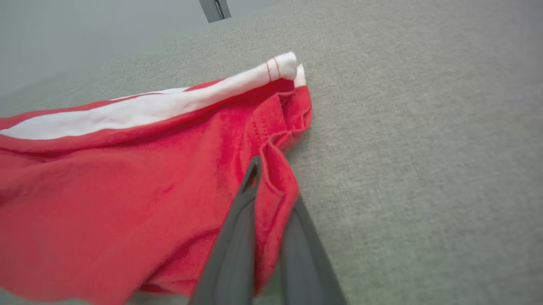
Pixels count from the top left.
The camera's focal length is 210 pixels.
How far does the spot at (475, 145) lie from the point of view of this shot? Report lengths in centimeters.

10.6 cm

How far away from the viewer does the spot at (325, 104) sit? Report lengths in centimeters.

14.0 cm

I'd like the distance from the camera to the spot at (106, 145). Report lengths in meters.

0.142 m

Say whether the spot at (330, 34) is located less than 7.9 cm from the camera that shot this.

No

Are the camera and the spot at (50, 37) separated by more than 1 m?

No

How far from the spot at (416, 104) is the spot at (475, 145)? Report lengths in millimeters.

38 mm

